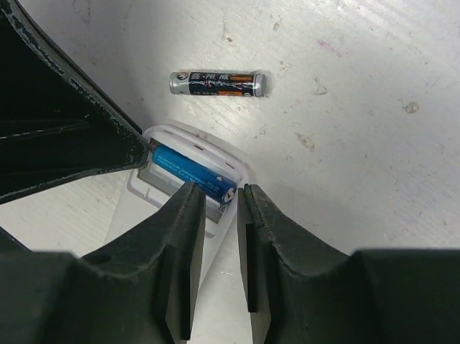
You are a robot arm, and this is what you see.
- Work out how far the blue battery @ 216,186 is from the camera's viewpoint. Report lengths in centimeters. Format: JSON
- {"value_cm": 16.8}
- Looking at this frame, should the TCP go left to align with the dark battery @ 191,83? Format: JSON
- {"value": true}
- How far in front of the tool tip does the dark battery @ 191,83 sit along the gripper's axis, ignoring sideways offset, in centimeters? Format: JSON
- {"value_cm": 4.2}
